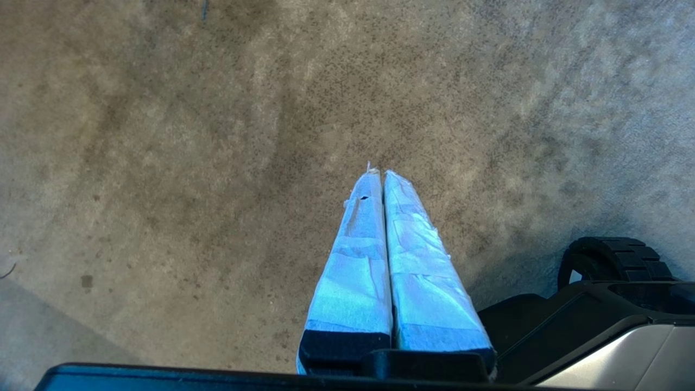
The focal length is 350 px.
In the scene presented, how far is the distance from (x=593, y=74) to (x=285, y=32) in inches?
16.32

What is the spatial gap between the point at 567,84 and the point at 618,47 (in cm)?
7.7

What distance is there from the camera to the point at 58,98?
0.48m

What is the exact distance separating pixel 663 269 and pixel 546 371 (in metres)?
0.23

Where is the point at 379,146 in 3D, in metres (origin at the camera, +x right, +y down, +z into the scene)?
(0.047, -0.078, 0.491)

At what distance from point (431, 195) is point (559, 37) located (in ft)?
0.87

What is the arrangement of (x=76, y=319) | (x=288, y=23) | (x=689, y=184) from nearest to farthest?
(x=288, y=23) → (x=689, y=184) → (x=76, y=319)

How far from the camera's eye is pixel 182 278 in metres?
0.54

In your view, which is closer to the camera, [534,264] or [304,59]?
[304,59]

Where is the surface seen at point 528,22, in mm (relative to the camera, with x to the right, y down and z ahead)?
(237, -235, 452)

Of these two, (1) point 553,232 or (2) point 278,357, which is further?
(2) point 278,357

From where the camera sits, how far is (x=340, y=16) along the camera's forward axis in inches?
17.89

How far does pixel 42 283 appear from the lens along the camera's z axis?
1.784 feet

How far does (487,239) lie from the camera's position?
20.46 inches

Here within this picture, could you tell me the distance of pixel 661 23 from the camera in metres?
0.45

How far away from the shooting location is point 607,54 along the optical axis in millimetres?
459

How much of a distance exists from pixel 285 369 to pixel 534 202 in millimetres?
466

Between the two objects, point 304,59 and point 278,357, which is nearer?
point 304,59

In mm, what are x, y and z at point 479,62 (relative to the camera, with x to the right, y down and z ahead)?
(178, -187, 464)

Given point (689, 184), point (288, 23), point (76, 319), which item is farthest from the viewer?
point (76, 319)

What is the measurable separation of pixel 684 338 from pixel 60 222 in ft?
2.43

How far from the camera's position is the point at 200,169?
0.50m

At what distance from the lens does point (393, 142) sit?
48.9 cm
